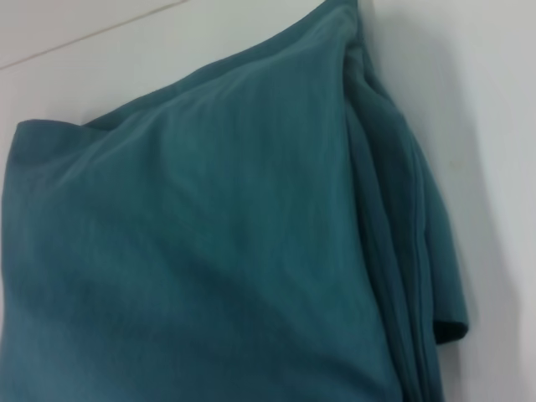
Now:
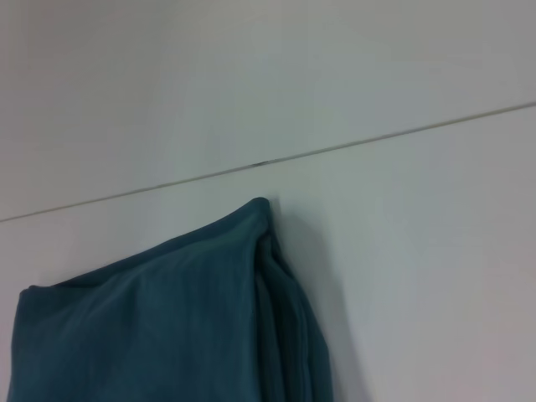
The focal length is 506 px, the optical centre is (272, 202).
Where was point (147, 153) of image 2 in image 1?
out of view
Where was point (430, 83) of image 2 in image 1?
out of view
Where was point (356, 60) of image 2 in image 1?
out of view
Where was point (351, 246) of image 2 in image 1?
[493, 49]
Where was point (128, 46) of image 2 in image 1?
out of view
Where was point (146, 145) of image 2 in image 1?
out of view
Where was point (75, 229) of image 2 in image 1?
[81, 71]
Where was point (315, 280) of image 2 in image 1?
[432, 106]
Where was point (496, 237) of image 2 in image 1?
out of view
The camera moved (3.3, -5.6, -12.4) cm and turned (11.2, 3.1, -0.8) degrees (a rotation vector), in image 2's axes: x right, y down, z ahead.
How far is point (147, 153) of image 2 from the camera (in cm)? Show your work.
In image 1: out of view, so can't triangulate
Depth ≈ 54.1 cm
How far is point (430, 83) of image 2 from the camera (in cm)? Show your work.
In image 1: out of view, so can't triangulate
Depth ≈ 41.3 cm
